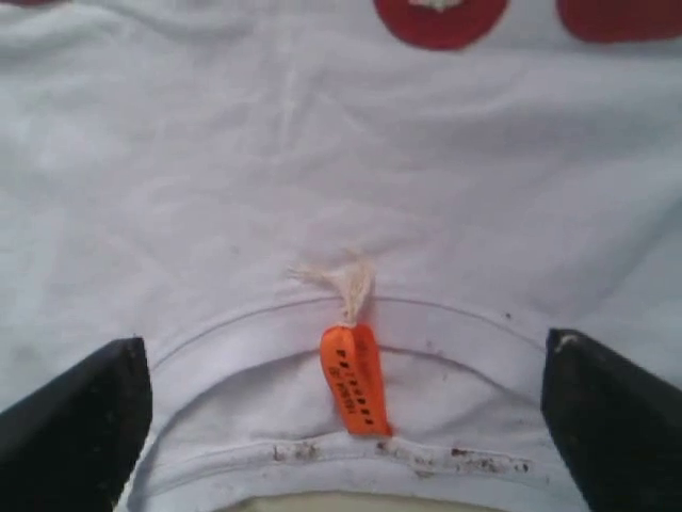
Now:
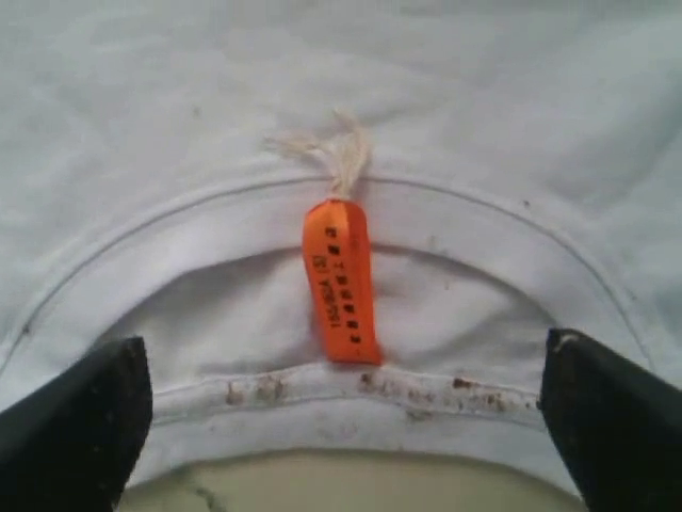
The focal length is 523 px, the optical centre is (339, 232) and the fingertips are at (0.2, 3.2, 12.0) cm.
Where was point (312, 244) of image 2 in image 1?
[327, 358]
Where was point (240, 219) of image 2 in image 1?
[275, 329]
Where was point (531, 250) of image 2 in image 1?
[511, 353]
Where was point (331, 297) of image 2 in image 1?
[347, 393]
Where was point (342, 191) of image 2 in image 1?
[349, 317]
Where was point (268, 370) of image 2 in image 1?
[303, 438]
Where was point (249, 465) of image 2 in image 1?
[295, 501]
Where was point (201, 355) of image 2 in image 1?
[253, 425]
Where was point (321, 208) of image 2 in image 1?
[333, 331]
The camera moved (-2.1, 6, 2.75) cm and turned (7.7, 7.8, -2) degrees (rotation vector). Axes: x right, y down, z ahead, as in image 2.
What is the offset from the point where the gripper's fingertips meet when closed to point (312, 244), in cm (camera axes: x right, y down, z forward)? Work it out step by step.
Match in image 1: (327, 358)
Lens distortion: small
Without the rotation = (327, 358) rotated by (-7.7, -7.8, 2) degrees = (247, 436)
Disparity in y = 436 - 244 = 192 px
Pixels from centre = 436 - 232 = 204 px
Depth = (focal length * move down - pixels from centre * move ahead) / disparity = (523 * 6 - 204 * 2.75) / 192 = (3138 - 561) / 192 = 2577 / 192 = 13.4 cm
Right of the camera = (x - centre x) * depth / focal length = (312 - 339) * 13.4 / 523 = -0.7 cm
Down from the camera = (y - centre y) * depth / focal length = (244 - 232) * 13.4 / 523 = 0.3 cm
Offset = (right, down, depth) - fingertips = (-0.7, 0.3, 13.4) - (0.2, 3.2, 12.0) = (-0.9, -2.9, 1.4) cm
Between the fingers? no
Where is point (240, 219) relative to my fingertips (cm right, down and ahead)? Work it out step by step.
Match in image 1: (275, 329)
Lens distortion: small
Without the rotation = (275, 329) rotated by (-7.7, -7.8, 2) degrees = (192, 404)
Disparity in y = 404 - 219 = 185 px
Pixels from centre = 404 - 232 = 172 px
Depth = (focal length * move down - pixels from centre * move ahead) / disparity = (523 * 6 - 172 * 2.75) / 185 = (3138 - 473) / 185 = 2665 / 185 = 14.4 cm
Right of the camera = (x - centre x) * depth / focal length = (240 - 339) * 14.4 / 523 = -2.7 cm
Down from the camera = (y - centre y) * depth / focal length = (219 - 232) * 14.4 / 523 = -0.4 cm
Offset = (right, down, depth) - fingertips = (-2.7, -0.4, 14.4) - (0.2, 3.2, 12.0) = (-2.9, -3.6, 2.4) cm
Between the fingers? no
